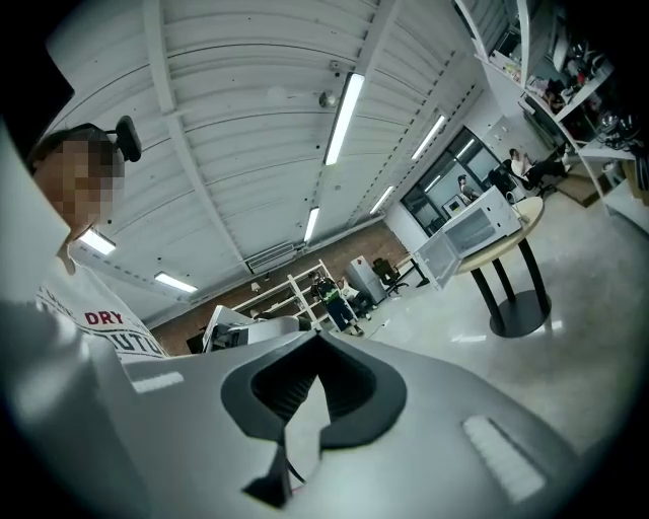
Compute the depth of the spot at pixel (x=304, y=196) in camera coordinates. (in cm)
approximately 309.6 centimetres
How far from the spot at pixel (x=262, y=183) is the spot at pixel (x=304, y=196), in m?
approximately 1.057 metres
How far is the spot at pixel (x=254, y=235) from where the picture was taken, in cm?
approximately 329.6 centimetres
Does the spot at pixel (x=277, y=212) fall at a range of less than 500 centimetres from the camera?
yep
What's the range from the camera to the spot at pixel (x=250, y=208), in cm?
approximately 255.3 centimetres
